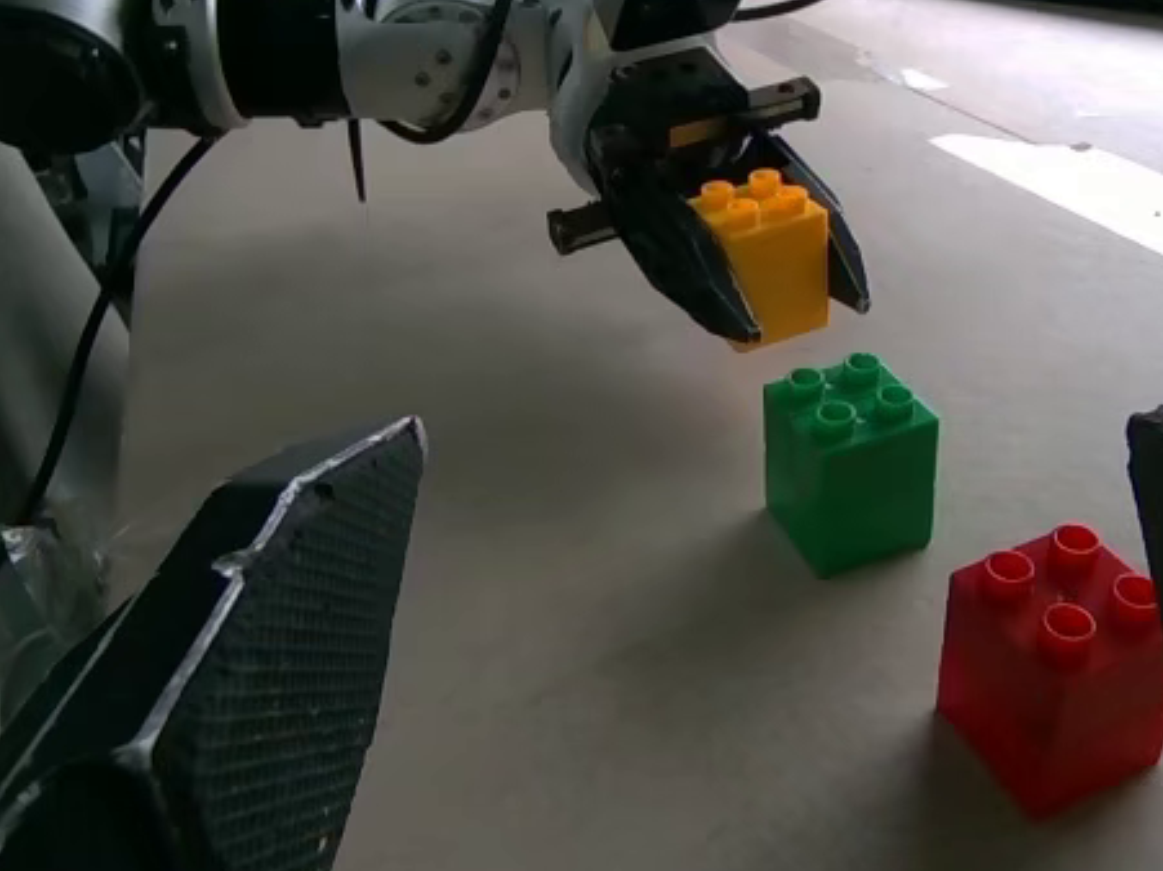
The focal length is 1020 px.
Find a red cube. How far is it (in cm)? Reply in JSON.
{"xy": [1058, 681], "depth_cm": 17.0}
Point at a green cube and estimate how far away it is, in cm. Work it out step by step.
Pixel: (847, 429)
Opposite edges: (848, 357), (856, 565)
Apparent span = sqrt((856 - 848)^2 + (565 - 357)^2) = 208 px
True span ≈ 5.0 cm
Depth = focal length * true span / apparent span = 1020 * 5.0 / 208 = 24.5 cm
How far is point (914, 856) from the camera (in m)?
0.179
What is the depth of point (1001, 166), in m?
0.448
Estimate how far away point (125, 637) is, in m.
0.063
